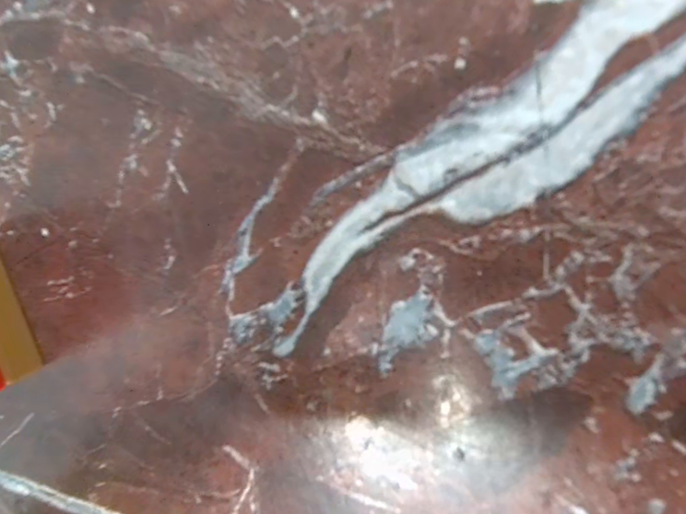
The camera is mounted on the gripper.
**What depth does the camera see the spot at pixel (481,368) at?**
~10.5 cm

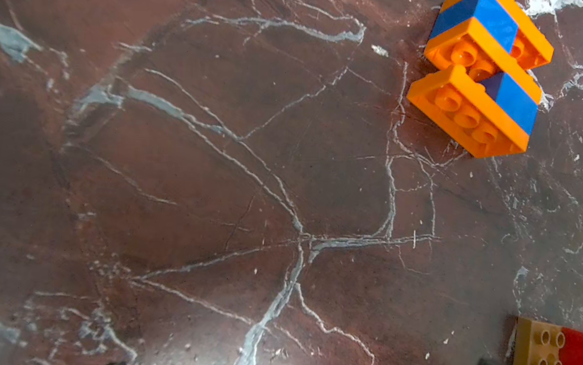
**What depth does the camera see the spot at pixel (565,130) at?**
~26.0 cm

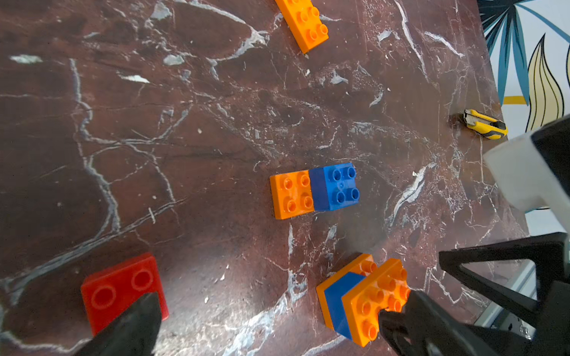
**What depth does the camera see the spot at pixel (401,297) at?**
~20.8 cm

